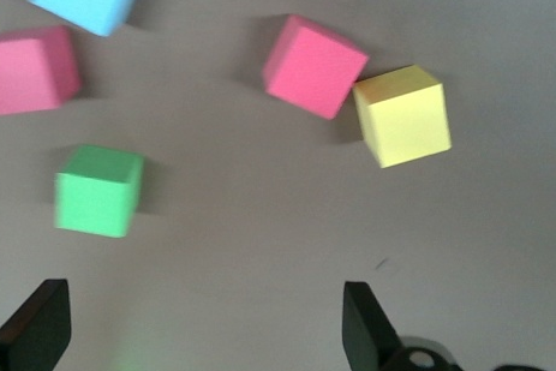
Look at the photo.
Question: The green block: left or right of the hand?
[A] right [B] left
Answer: [B]

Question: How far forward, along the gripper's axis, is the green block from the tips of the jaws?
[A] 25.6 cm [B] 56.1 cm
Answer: [A]

